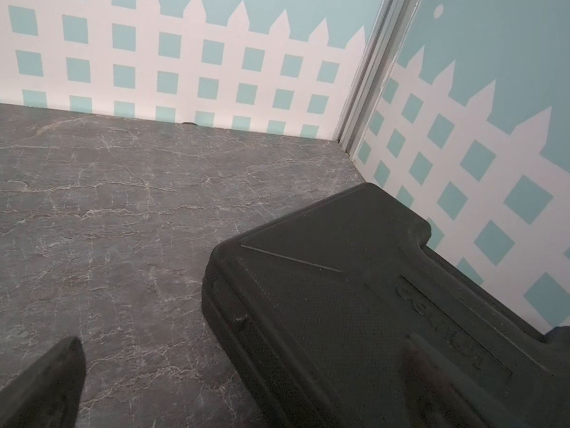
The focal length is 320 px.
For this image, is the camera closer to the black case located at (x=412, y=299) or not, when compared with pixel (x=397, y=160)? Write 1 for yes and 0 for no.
1
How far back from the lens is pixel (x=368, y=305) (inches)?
8.3
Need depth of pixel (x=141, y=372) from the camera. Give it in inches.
7.9
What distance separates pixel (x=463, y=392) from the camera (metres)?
0.082
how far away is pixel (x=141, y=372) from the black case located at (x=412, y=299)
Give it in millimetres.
176
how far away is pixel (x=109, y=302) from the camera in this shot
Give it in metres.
0.225
